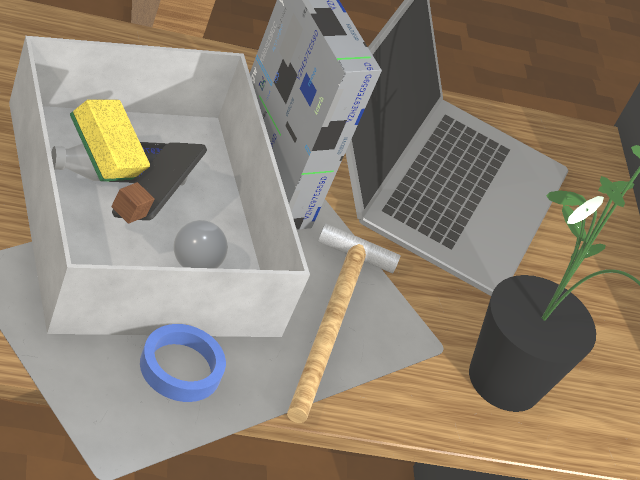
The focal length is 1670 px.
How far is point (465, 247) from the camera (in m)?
2.318
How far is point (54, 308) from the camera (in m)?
1.967
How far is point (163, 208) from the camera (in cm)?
219.8
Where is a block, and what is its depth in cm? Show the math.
Location: (132, 202)
Opposite edges: (119, 189), (145, 215)
Apparent span = √((145 - 119)² + (215 - 189)²) = 37 px
True span ≈ 4.7 cm
Distance = focal length × true span / apparent span = 1670 × 4.7 / 37 = 212.1 cm
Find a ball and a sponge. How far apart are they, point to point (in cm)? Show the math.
Ball: pixel (200, 245), depth ≈ 208.8 cm
Sponge: pixel (109, 140), depth ≈ 210.7 cm
Gap across the image ≈ 17.6 cm
Depth gap = 210.7 - 208.8 = 1.9 cm
Total distance = √(gap across the image² + depth gap²) = √(17.6² + 1.9²) = 17.7 cm
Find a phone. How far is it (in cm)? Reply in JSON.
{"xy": [168, 173], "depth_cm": 213.7}
